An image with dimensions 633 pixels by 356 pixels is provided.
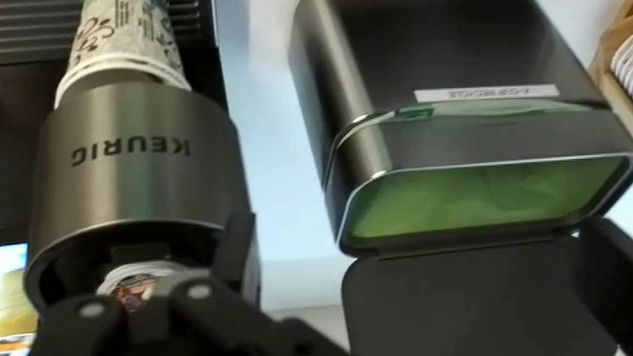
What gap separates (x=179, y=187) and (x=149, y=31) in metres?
0.158

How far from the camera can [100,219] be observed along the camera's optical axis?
0.858 feet

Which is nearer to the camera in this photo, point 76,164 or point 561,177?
point 76,164

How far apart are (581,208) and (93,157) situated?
0.404m

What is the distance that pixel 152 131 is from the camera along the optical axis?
29.4cm

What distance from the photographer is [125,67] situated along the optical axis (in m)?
0.351

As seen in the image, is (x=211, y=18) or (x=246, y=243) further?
(x=211, y=18)

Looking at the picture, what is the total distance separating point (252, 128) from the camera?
0.657 metres

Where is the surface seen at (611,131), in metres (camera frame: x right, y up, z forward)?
(0.221, 0.035, 0.449)

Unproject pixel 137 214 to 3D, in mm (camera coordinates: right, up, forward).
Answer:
(-80, -16, 264)

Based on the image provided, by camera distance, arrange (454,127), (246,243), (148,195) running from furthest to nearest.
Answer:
(454,127) > (148,195) > (246,243)

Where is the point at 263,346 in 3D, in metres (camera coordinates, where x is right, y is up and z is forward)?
(-0.008, -0.026, 0.091)

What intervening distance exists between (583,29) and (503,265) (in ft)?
0.976

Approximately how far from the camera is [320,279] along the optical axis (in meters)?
0.992

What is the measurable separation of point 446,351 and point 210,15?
1.074 feet

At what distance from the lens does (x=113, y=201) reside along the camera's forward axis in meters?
0.267

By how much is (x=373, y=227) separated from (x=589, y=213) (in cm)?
18.9

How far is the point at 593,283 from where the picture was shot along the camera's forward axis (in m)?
0.151

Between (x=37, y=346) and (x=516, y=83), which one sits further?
(x=516, y=83)

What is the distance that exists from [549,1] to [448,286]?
0.314 m

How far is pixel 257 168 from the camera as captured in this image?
2.356ft

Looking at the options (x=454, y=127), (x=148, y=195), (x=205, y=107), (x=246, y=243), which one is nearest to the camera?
(x=246, y=243)

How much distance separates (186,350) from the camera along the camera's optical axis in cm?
11.1
